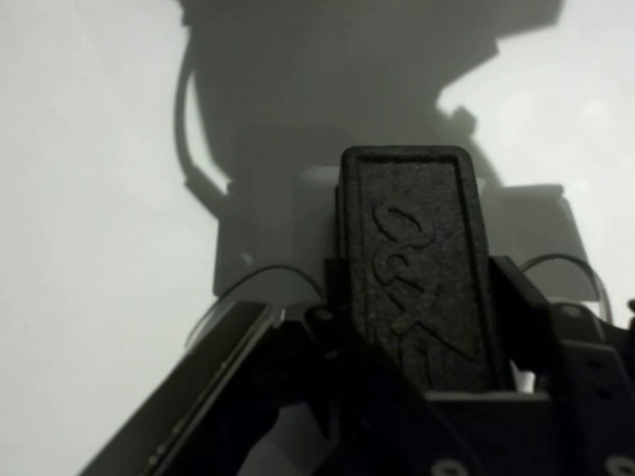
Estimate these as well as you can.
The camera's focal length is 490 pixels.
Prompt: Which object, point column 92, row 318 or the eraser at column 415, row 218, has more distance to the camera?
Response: point column 92, row 318

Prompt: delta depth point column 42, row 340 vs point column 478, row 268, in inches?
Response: 1.7

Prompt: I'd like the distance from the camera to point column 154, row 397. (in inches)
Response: 3.7

